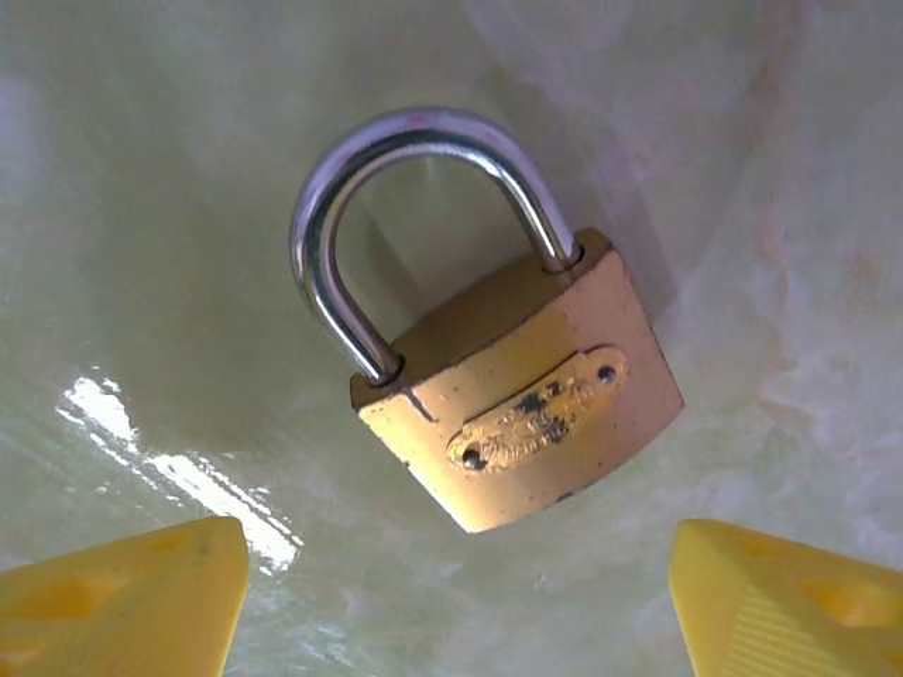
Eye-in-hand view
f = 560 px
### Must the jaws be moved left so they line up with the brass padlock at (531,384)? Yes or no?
no

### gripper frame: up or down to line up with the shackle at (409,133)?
up

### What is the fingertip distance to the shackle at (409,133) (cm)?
approximately 6.1 cm

